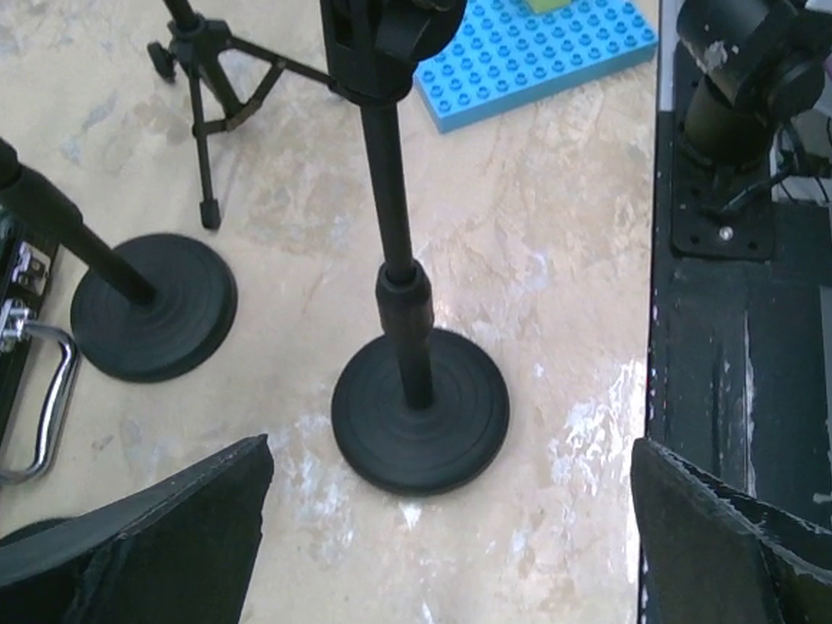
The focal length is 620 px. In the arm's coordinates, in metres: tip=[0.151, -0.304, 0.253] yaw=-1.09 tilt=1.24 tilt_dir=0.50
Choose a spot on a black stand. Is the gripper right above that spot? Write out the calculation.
Black stand: at (205, 39)
Where the gripper would land: (483, 546)
Gap right in the picture ≈ -0.178 m
Gap up in the picture ≈ 0.304 m
Picture right, in the arm's axes = (cos(yaw), sin(yaw)) = (cos(-1.09), sin(-1.09)) = (0.462, -0.887)
Picture up, in the arm's axes = (-sin(yaw), cos(yaw)) = (0.887, 0.462)
Move = gap right × picture right + gap up × picture up = -0.178 × (0.462, -0.887) + 0.304 × (0.887, 0.462) = (0.187, 0.298) m
Target = tip + move = (0.151, -0.304) + (0.187, 0.298) = (0.338, -0.006) m
Length of the move = √(0.187² + 0.298²) = 0.352 m
Lined up (within 0.02 m)? 0.352 ≥ 0.02, so no
